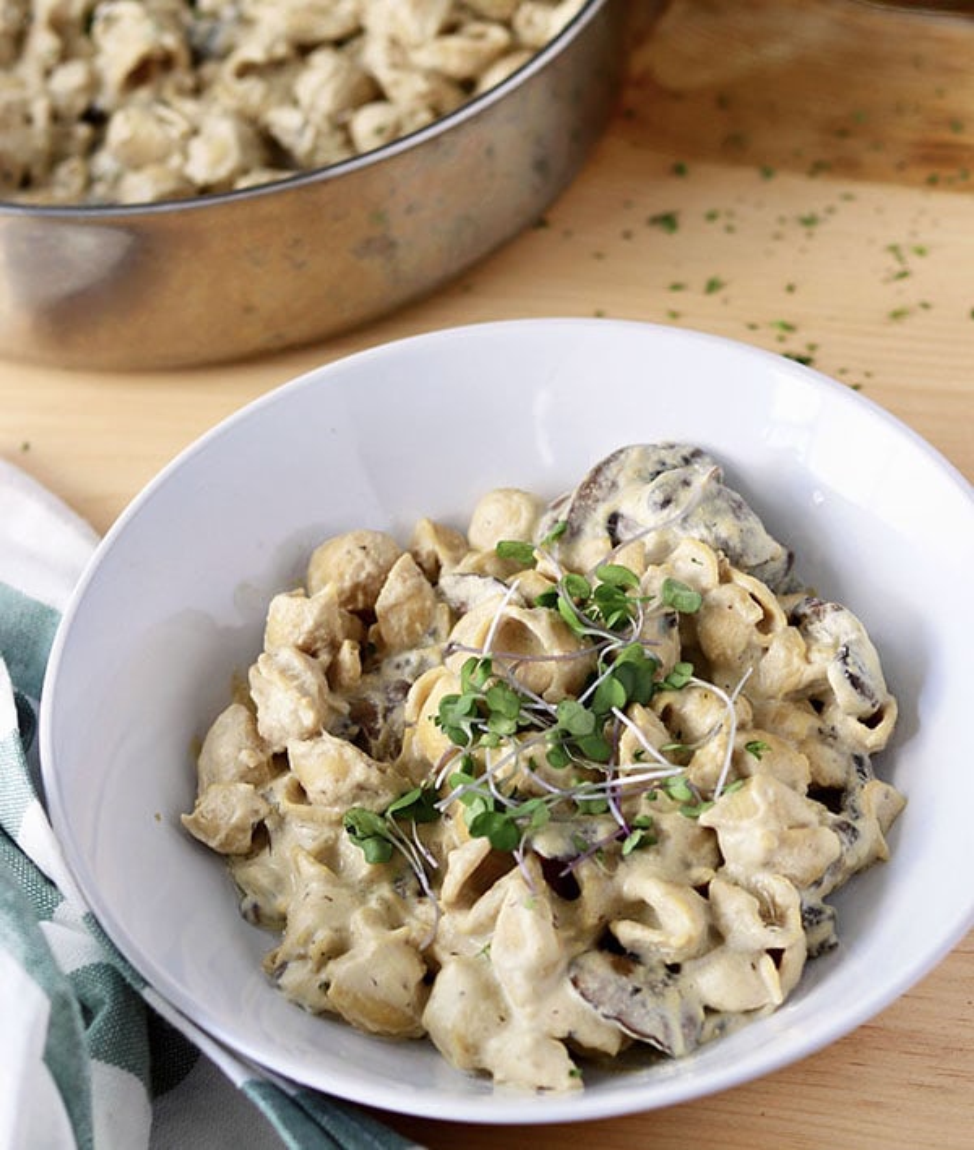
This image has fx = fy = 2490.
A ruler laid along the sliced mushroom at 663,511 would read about 49 mm.
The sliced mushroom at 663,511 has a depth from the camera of 505 mm.
